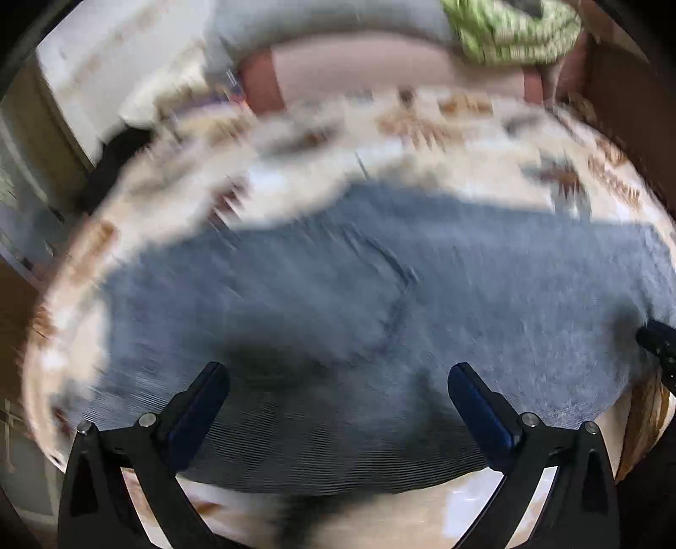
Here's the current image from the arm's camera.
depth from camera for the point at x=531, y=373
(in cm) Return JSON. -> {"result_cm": 12}
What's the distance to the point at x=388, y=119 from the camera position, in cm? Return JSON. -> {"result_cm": 35}
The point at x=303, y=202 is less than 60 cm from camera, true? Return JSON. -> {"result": true}
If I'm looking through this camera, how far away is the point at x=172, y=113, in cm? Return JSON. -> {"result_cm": 47}
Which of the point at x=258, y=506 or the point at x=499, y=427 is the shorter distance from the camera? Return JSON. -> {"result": "point at x=499, y=427"}
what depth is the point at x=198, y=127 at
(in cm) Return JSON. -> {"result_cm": 44}
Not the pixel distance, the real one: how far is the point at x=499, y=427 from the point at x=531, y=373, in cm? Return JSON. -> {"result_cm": 9}
